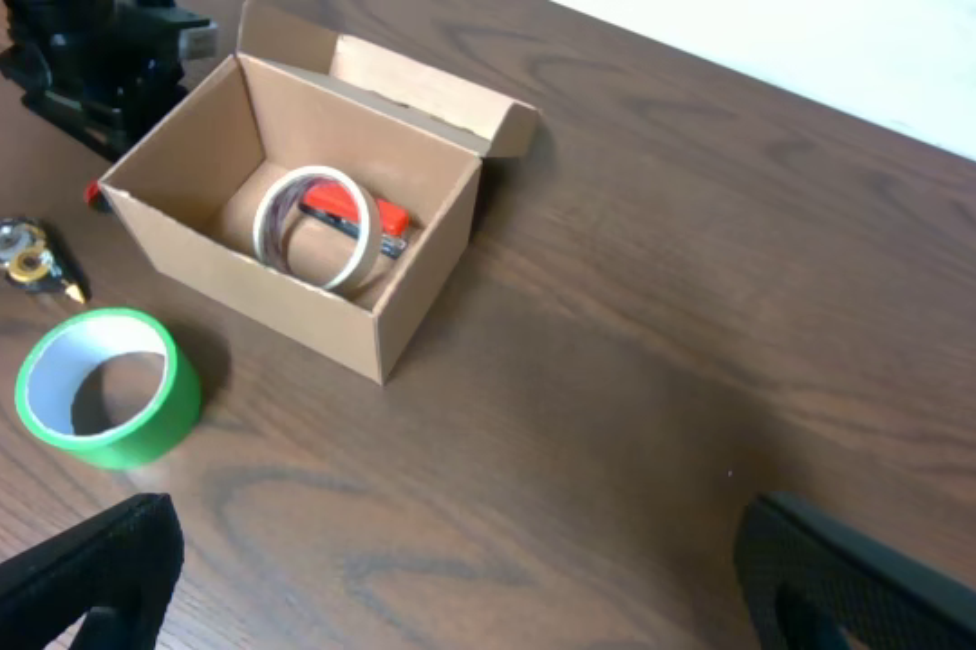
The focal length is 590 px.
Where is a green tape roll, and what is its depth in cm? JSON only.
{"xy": [100, 334], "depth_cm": 37.0}
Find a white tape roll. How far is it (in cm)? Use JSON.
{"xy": [291, 186], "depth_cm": 41.7}
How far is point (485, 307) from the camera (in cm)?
43.5
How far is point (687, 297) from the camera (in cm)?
45.3
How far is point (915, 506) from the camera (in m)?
0.387
